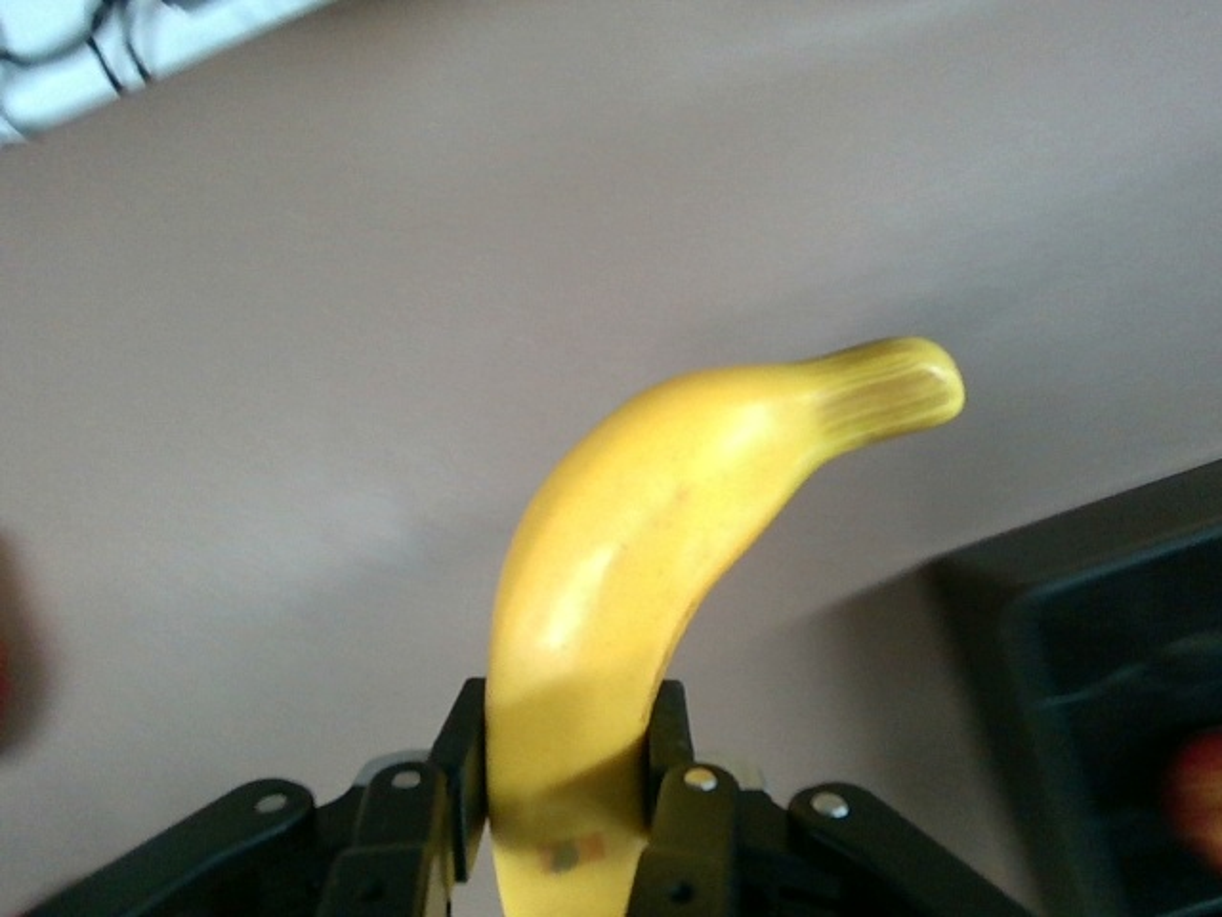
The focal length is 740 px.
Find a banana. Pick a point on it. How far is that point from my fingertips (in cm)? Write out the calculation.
Where the fingertips would meet: at (570, 746), depth ≈ 16.4 cm
Banana: at (669, 491), depth ≈ 13.3 cm
Forward = object depth − fingertip depth = 13.3 − 16.4 = -3.1 cm
Right of the fingertips ≈ 2.0 cm
Down from the fingertips ≈ -5.8 cm
Straight-line distance = √(forward² + right² + down²) = √((-3.1)² + 2.0² + (-5.8)²) = 6.9 cm
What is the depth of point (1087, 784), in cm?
38.1
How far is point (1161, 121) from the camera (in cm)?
36.0
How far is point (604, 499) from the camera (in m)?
0.135
